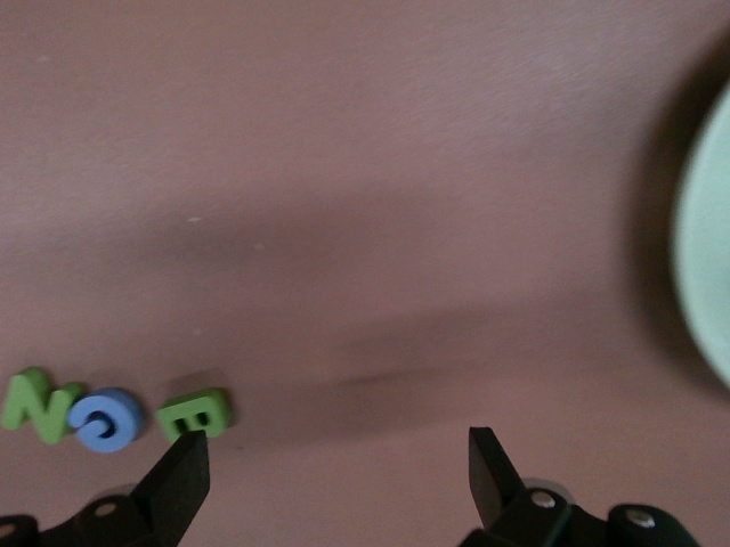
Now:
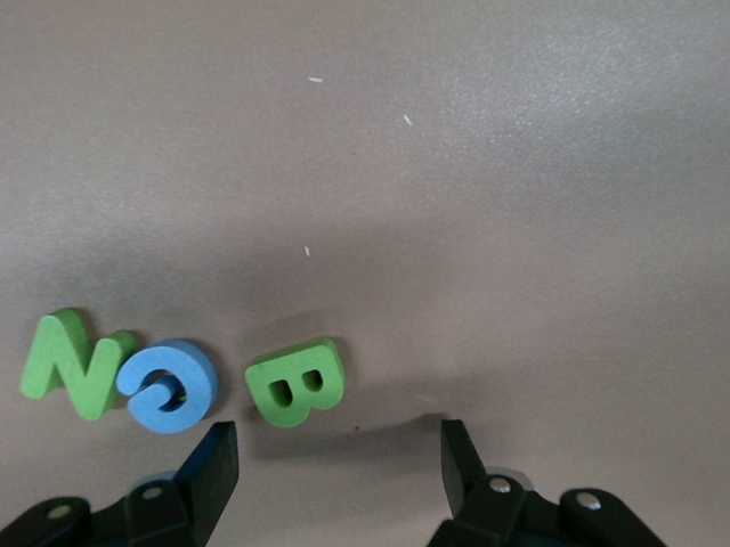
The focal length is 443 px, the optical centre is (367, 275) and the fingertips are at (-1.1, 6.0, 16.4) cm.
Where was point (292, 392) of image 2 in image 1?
[188, 426]
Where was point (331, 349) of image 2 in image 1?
[215, 398]
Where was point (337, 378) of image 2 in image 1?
[219, 417]
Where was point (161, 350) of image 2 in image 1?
[97, 398]
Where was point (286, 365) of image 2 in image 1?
[184, 408]
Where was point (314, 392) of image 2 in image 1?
[204, 426]
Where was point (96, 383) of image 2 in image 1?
[54, 419]
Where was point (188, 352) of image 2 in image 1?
[118, 399]
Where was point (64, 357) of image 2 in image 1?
[30, 402]
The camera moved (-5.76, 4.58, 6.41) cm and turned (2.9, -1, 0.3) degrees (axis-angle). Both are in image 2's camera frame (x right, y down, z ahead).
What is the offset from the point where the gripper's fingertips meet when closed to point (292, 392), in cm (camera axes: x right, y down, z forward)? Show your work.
Same point in image 1: (188, 426)
Lens distortion: small
Corrected for the turn = (188, 426) rotated by (-2.9, 1, -0.3) degrees = (195, 451)
Disparity in x = 195 - 292 = -97 px
Pixels from centre = 195 - 367 = -172 px
Depth = (focal length * move right - pixels from centre * move ahead) / disparity = (443 * (-5.76) - (-172) * 6.41) / (-97) = (-2551.68 - (-1102.52)) / (-97) = -1449.16 / (-97) = 14.9 cm
Right of the camera = (x - centre x) * depth / focal length = (292 - 367) * 14.9 / 443 = -2.5 cm
Down from the camera = (y - centre y) * depth / focal length = (392 - 275) * 14.9 / 443 = 3.9 cm
From the fingertips = (right, down, depth) - fingertips = (-2.5, 3.9, 14.9) - (-1.1, 6.0, 16.4) = (-1.4, -2.1, -1.5) cm
Between the fingers? no
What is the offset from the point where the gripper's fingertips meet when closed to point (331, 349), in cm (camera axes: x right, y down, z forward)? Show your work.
Same point in image 1: (215, 398)
Lens distortion: small
Corrected for the turn = (215, 398) rotated by (-2.9, 1, -0.3) degrees = (222, 423)
Disparity in x = 222 - 331 = -109 px
Pixels from centre = 222 - 367 = -145 px
Depth = (focal length * move right - pixels from centre * move ahead) / disparity = (443 * (-5.76) - (-145) * 6.41) / (-109) = (-2551.68 - (-929.45)) / (-109) = -1622.23 / (-109) = 14.9 cm
Right of the camera = (x - centre x) * depth / focal length = (331 - 367) * 14.9 / 443 = -1.2 cm
Down from the camera = (y - centre y) * depth / focal length = (349 - 275) * 14.9 / 443 = 2.5 cm
From the fingertips = (right, down, depth) - fingertips = (-1.2, 2.5, 14.9) - (-1.1, 6.0, 16.4) = (-0.1, -3.5, -1.5) cm
Between the fingers? no
